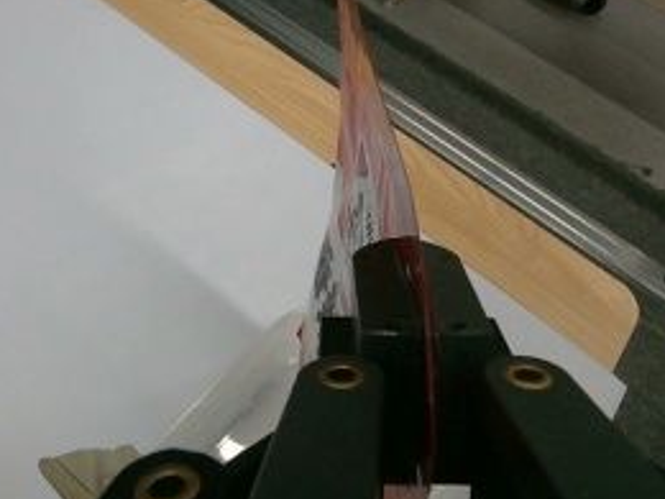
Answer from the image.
If you stretched a string from the surface at (395, 341) straight to the surface at (310, 226), how long would it be?
Answer:
32.7 centimeters
The surface at (310, 226) is how far from the camera?
Answer:
40.5 centimeters
camera to the surface at (497, 349) distance pls
Answer:
7.9 centimeters
please estimate depth for the surface at (627, 80)
Answer:
151.4 centimeters
Farther one, the surface at (303, 303) or the surface at (627, 275)?
Answer:
the surface at (627, 275)
Checking: how far is the surface at (170, 139) from the surface at (627, 275)?
Answer:
108.6 centimeters
